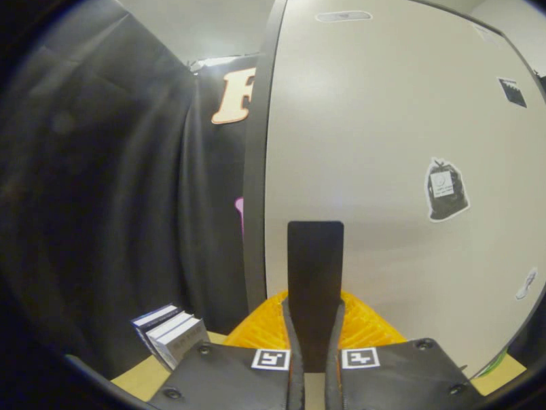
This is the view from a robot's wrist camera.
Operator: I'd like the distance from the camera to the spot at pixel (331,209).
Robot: Roughly 154 millimetres from the viewpoint.
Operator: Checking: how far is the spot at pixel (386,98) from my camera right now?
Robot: Depth: 144 millimetres.
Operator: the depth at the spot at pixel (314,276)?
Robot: 115 millimetres.
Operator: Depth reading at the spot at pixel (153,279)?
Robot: That's 646 millimetres.
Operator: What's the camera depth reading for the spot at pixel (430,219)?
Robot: 133 millimetres or so.
